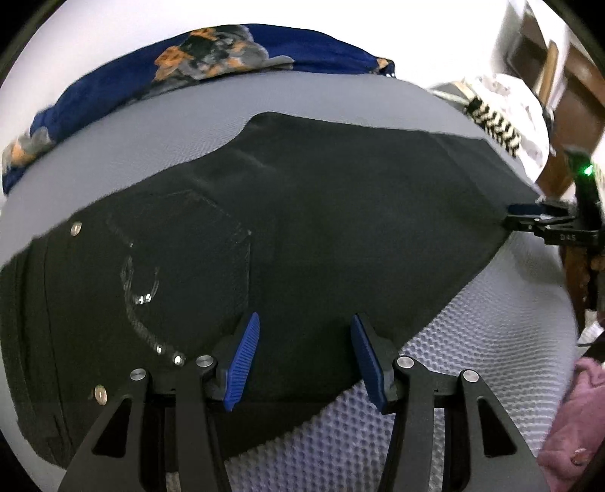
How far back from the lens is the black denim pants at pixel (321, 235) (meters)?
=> Roughly 0.158 meters from the viewpoint.
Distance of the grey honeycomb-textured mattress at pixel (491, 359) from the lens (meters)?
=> That's 0.133 meters.
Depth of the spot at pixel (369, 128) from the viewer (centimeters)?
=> Roughly 25.7 centimeters.
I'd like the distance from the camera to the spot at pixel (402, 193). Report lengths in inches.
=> Approximately 7.8 inches.
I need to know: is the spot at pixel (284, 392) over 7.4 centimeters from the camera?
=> yes
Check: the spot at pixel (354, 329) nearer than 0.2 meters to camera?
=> yes
